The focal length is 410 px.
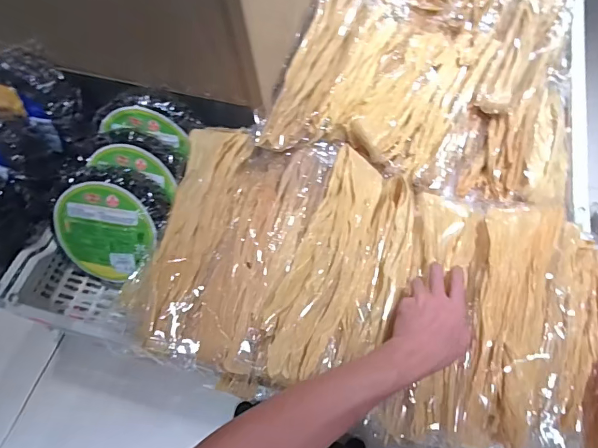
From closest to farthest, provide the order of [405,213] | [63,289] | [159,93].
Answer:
1. [405,213]
2. [159,93]
3. [63,289]

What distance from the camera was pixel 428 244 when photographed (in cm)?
62.2

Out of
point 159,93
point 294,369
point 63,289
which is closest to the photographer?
point 294,369

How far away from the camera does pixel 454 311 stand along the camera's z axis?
49.6 centimetres

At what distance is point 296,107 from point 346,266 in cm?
27.4

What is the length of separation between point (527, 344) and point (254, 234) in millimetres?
415

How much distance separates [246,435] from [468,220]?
1.395ft

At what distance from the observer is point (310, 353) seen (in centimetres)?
55.2

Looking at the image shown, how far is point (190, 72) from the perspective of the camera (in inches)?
27.22

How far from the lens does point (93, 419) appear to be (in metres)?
1.743

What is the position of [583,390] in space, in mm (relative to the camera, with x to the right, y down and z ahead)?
(413, 242, 561)

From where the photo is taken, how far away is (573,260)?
620 mm

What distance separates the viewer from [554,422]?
518 mm

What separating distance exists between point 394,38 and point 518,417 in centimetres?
69.6

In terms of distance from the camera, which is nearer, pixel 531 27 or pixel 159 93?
pixel 159 93

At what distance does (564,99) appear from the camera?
2.845 feet

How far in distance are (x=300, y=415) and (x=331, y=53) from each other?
573mm

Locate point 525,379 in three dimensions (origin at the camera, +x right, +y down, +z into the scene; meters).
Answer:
(0.299, 0.206, 0.516)

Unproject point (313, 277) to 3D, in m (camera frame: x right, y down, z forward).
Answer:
(0.021, 0.075, 0.573)

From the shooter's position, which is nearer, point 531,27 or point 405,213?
point 405,213

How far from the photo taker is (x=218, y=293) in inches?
22.85

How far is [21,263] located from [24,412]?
1304mm

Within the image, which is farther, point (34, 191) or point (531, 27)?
point (531, 27)
